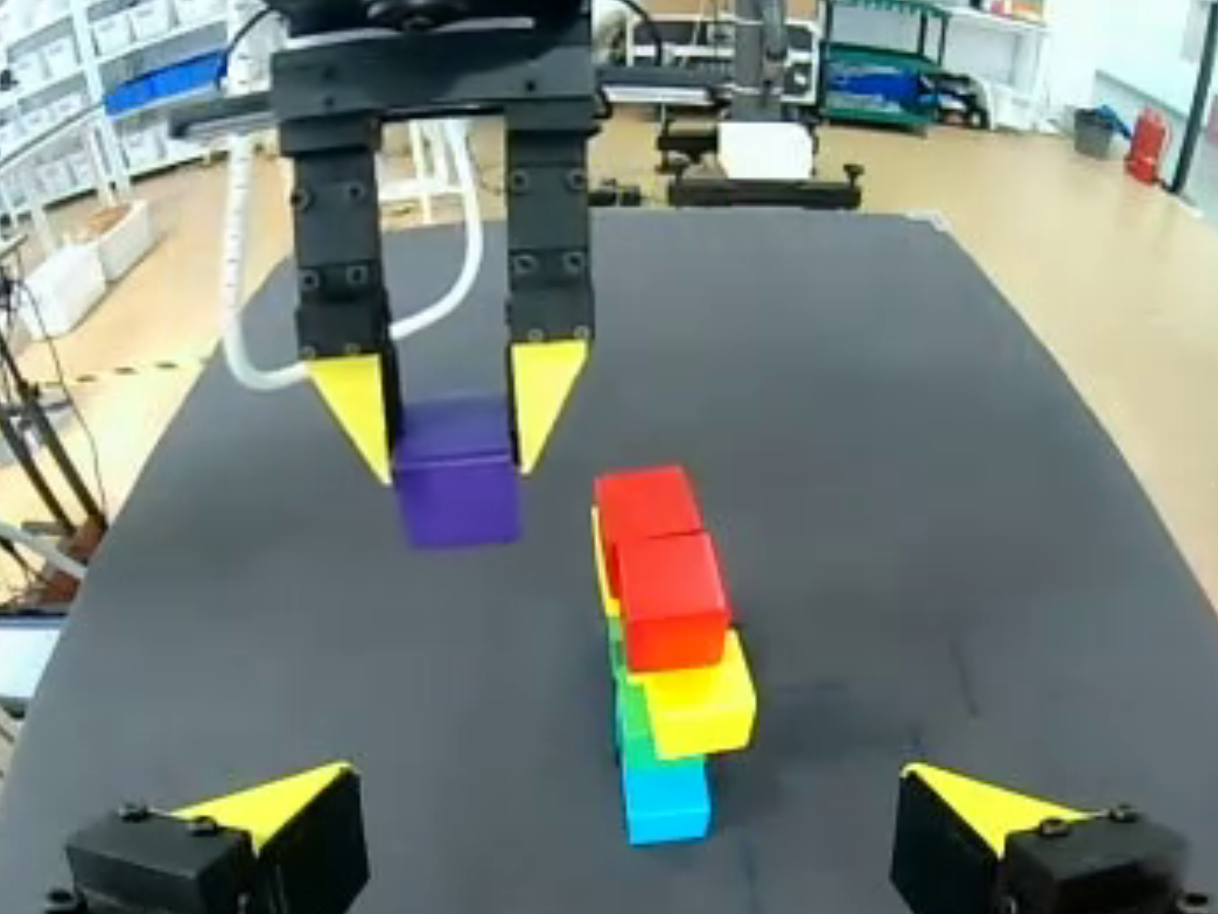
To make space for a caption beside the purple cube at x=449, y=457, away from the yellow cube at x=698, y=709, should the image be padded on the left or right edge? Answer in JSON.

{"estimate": "left"}

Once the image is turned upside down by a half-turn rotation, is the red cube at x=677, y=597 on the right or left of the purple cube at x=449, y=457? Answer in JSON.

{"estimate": "left"}

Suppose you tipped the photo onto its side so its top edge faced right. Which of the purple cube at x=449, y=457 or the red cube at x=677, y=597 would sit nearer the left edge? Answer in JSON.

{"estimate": "the red cube"}

